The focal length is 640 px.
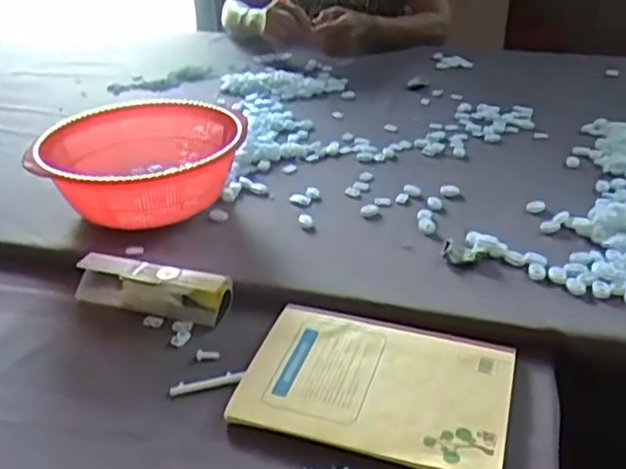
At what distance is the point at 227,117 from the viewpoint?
0.804 meters

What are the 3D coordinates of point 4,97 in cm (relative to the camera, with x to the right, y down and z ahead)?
(-56.2, -25.0, 117.2)

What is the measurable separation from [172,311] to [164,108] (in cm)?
32.3

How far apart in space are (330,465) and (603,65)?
1050 mm

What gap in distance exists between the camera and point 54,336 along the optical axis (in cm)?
60.0

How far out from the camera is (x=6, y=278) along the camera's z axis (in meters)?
0.684

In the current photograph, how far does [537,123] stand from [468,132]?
0.111m

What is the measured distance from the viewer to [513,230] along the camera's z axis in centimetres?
72.4

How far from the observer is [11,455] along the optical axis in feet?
1.601

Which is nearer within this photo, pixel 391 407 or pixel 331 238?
pixel 391 407

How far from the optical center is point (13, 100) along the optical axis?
1.162 m

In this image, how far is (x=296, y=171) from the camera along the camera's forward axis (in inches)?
34.00

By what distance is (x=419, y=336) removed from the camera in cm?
57.1

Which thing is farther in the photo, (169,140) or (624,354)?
(169,140)

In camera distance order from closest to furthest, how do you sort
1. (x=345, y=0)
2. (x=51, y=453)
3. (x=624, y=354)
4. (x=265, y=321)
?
(x=51, y=453), (x=624, y=354), (x=265, y=321), (x=345, y=0)

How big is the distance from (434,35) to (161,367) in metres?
1.073

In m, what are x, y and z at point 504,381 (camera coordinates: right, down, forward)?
(0.155, 0.119, 0.520)

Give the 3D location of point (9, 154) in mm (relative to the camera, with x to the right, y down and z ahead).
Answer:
(-445, -117, 942)

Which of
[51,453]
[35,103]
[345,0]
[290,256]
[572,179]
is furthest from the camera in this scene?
[345,0]

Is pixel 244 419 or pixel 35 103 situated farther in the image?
pixel 35 103

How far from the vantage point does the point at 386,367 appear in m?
0.541

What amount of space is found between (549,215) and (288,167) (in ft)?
1.114

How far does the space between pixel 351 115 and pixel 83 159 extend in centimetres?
44.4
